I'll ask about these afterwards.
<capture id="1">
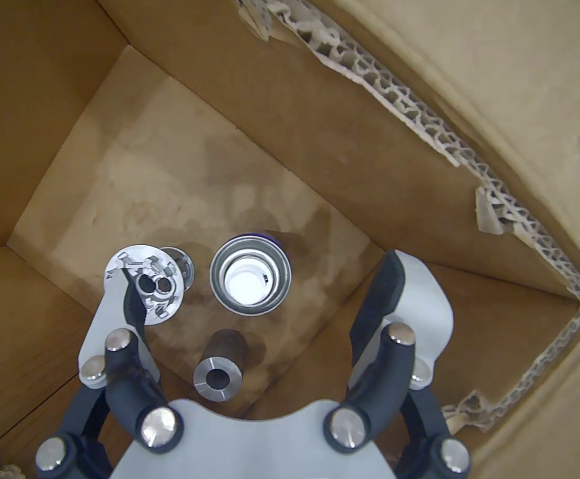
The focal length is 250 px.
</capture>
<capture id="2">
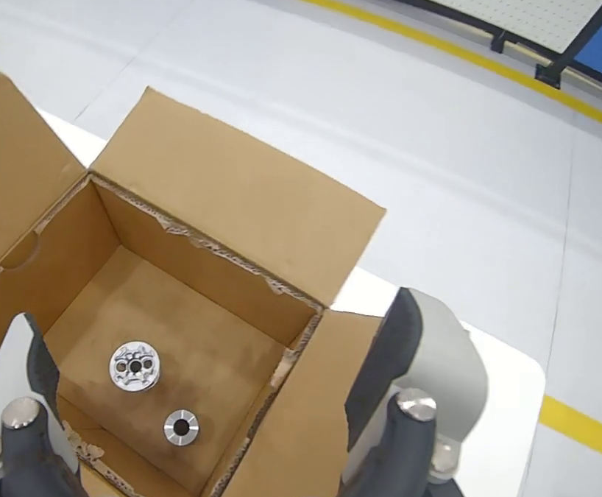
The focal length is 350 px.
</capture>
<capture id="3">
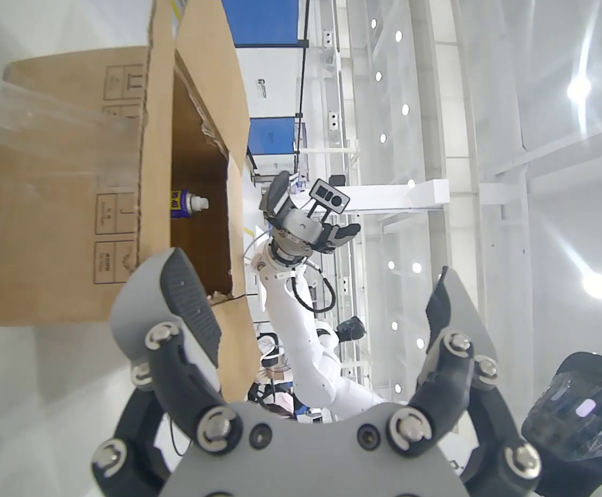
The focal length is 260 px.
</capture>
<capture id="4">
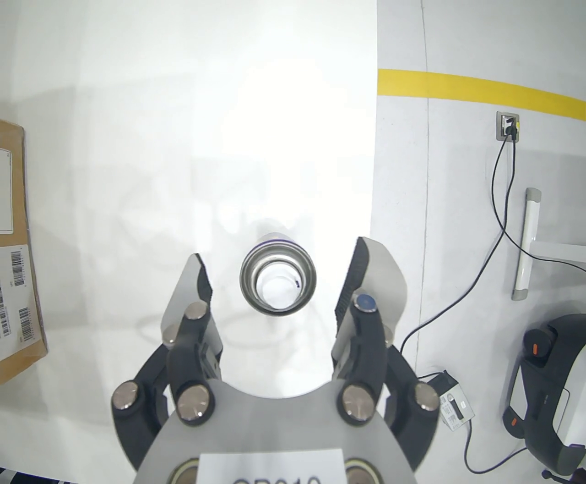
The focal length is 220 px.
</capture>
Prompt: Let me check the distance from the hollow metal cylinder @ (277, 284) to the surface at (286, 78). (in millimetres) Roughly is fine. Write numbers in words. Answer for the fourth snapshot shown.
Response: One hundred ninety-one millimetres

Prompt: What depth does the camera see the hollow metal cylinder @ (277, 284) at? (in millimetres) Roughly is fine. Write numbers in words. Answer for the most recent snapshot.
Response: One hundred seven millimetres

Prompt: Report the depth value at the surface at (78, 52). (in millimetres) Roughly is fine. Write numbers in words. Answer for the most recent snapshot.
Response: One hundred eighty millimetres

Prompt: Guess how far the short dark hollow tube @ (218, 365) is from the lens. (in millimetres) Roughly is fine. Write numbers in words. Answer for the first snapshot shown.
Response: One hundred eighty-four millimetres

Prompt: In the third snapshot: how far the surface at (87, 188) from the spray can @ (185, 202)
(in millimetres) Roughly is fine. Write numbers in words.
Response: Two hundred six millimetres

